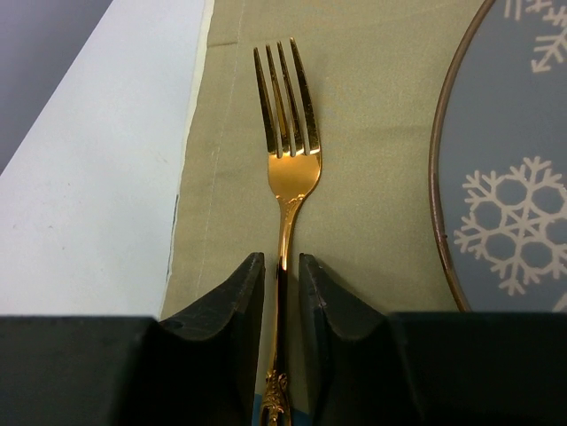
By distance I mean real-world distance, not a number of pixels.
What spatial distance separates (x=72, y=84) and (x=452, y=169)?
0.27m

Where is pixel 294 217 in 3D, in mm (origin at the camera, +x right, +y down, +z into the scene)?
(6, 3, 151)

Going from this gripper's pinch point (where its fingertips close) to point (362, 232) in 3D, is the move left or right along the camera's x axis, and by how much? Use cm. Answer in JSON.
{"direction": "right", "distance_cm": 3.3}

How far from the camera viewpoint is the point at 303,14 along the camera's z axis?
168mm

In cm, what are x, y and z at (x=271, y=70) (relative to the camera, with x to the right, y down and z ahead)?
(-0.4, -6.5, 16.1)

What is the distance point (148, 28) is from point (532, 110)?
0.22m

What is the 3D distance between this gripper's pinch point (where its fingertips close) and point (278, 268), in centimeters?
0.4

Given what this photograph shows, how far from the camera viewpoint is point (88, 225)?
0.740 feet

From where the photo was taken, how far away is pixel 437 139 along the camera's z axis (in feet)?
0.40

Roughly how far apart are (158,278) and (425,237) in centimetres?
13.8

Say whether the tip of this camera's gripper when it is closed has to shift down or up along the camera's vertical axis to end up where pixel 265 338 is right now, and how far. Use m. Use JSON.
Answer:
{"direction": "down", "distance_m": 0.032}

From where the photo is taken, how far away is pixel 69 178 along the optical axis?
0.795 ft

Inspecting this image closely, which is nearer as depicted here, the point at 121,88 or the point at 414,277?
the point at 414,277

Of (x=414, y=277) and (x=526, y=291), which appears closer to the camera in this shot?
(x=526, y=291)

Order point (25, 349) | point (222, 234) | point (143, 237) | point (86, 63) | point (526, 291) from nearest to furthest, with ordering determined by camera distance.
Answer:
point (25, 349), point (526, 291), point (222, 234), point (143, 237), point (86, 63)

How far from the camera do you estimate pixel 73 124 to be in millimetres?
250

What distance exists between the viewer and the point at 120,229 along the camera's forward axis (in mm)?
210

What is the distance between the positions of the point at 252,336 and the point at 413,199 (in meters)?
0.08

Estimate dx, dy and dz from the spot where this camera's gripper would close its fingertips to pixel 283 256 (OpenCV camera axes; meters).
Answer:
(0.001, -0.001, 0.001)

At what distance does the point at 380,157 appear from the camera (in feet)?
0.46

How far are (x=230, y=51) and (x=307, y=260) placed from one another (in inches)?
4.90

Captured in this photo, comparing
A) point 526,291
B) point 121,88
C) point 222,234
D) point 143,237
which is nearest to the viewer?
point 526,291

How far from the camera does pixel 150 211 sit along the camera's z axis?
0.20m

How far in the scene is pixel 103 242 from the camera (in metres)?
0.22

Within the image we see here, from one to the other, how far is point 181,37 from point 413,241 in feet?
0.59

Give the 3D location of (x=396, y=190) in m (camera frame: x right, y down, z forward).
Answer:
(0.045, -0.008, 0.135)

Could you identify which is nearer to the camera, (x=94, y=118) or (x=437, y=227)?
(x=437, y=227)
